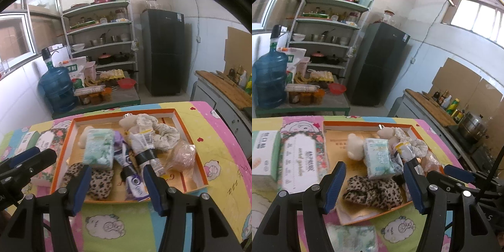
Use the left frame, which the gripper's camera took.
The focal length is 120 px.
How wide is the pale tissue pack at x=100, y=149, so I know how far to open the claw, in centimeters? 5.5 centimeters
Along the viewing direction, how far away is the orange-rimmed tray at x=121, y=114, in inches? 12.8 inches
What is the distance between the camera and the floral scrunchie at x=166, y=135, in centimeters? 23.4 centimeters
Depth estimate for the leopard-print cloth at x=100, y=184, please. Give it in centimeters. 19.1 centimeters
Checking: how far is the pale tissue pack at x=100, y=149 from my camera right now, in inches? 8.3 inches
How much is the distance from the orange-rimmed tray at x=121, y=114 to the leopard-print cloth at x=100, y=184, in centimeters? 20.0 centimeters
